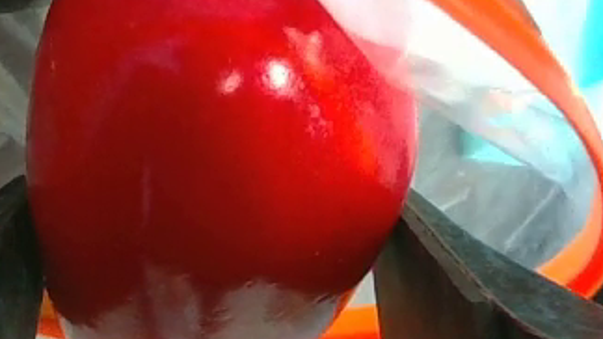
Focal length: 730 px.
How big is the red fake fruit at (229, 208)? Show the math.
True size ≈ 6.7 cm
Edge pixels: (50, 13), (331, 319)
Size in the image = sqrt((331 - 50)^2 + (319 - 13)^2) = 415 px
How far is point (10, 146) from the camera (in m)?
0.169
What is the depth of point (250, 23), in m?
0.095
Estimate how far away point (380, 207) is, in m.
0.111
